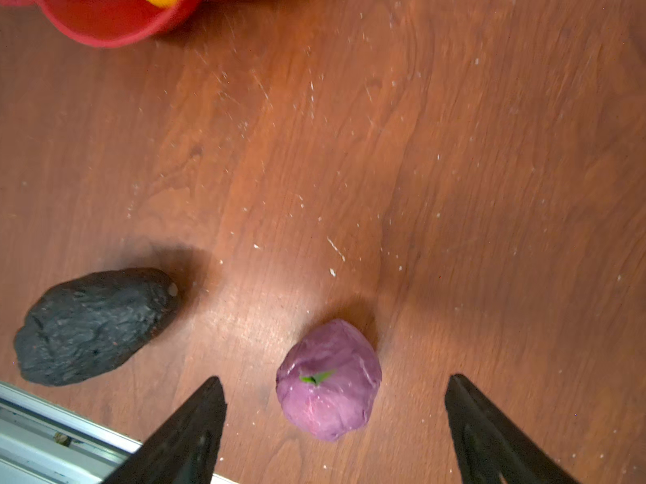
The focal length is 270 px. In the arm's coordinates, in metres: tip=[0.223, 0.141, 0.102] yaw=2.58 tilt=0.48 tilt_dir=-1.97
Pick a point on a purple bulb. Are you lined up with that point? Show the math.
Purple bulb: pixel (328, 379)
Spot straight below the gripper: (342, 330)
Gap right in the image ≈ -0.006 m
Gap up in the image ≈ -0.018 m
Image right, in the arm's axes = (cos(yaw), sin(yaw)) = (cos(2.58), sin(2.58)) = (-0.846, 0.533)
Image up, in the arm's axes = (-sin(yaw), cos(yaw)) = (-0.533, -0.846)
Move = gap right × image right + gap up × image up = -0.006 × (-0.846, 0.533) + (-0.018) × (-0.533, -0.846) = (0.015, 0.012) m
Goal = tip + move = (0.223, 0.141) + (0.015, 0.012) = (0.238, 0.153) m
Length of the move = √(0.015² + 0.012²) = 0.019 m
Lined up (within 0.02 m)? 0.019 < 0.02, so yes
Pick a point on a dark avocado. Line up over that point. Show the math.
Dark avocado: pixel (93, 325)
Spot straight below the gripper: (342, 330)
Gap right in the image ≈ -0.137 m
Gap up in the image ≈ 0.004 m
Image right, in the arm's axes = (cos(yaw), sin(yaw)) = (cos(2.58), sin(2.58)) = (-0.846, 0.533)
Image up, in the arm's axes = (-sin(yaw), cos(yaw)) = (-0.533, -0.846)
Move = gap right × image right + gap up × image up = -0.137 × (-0.846, 0.533) + 0.004 × (-0.533, -0.846) = (0.114, -0.076) m
Goal = tip + move = (0.223, 0.141) + (0.114, -0.076) = (0.337, 0.065) m
Length of the move = √(0.114² + (-0.076)²) = 0.137 m
Lined up before moving (within 0.02 m)? 0.137 ≥ 0.02, so no
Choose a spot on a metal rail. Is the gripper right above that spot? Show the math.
Metal rail: pixel (26, 418)
Spot straight below the gripper: (342, 330)
Gap right in the image ≈ -0.256 m
Gap up in the image ≈ -0.088 m
Image right, in the arm's axes = (cos(yaw), sin(yaw)) = (cos(2.58), sin(2.58)) = (-0.846, 0.533)
Image up, in the arm's axes = (-sin(yaw), cos(yaw)) = (-0.533, -0.846)
Move = gap right × image right + gap up × image up = -0.256 × (-0.846, 0.533) + (-0.088) × (-0.533, -0.846) = (0.263, -0.062) m
Goal = tip + move = (0.223, 0.141) + (0.263, -0.062) = (0.486, 0.079) m
Length of the move = √(0.263² + (-0.062)²) = 0.270 m
Lined up (within 0.02 m)? 0.270 ≥ 0.02, so no
